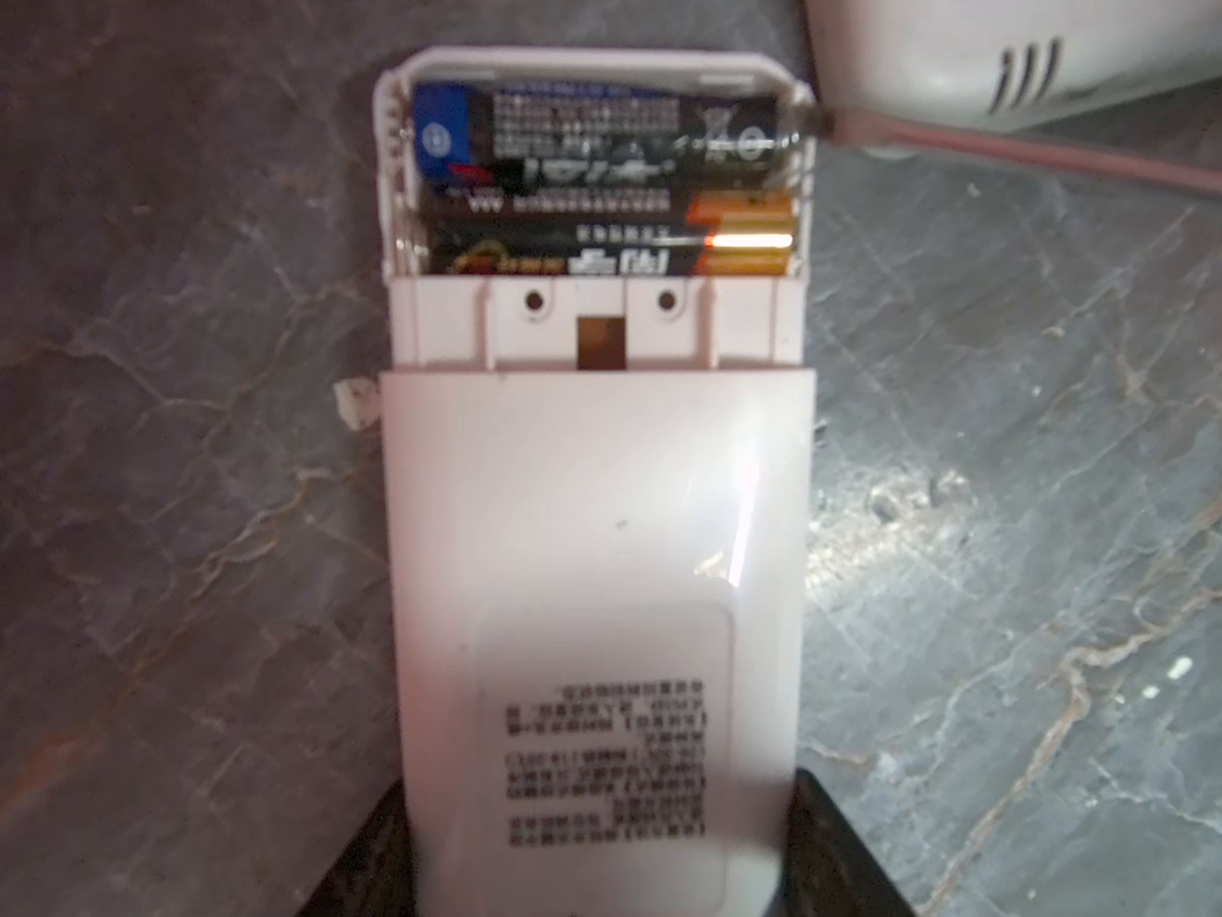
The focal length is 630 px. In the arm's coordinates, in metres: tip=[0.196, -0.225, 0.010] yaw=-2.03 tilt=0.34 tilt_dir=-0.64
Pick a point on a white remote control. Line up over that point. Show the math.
White remote control: pixel (597, 520)
Spot straight below the gripper: (593, 816)
Offset right in the image ≈ 0.000 m
Offset up in the image ≈ 0.046 m
Image right, in the arm's axes = (cos(yaw), sin(yaw)) = (cos(-2.03), sin(-2.03)) = (-0.443, -0.896)
Image up, in the arm's axes = (-sin(yaw), cos(yaw)) = (0.896, -0.443)
Move = offset right * image right + offset up * image up = 0.000 * (-0.443, -0.896) + 0.046 * (0.896, -0.443) = (0.041, -0.020) m
Target = tip + move = (0.196, -0.225) + (0.041, -0.020) = (0.237, -0.245) m
Length of the move = sqrt(0.041^2 + (-0.020)^2) = 0.046 m
Already lined up (within 0.02 m)? 0.046 >= 0.02, so no
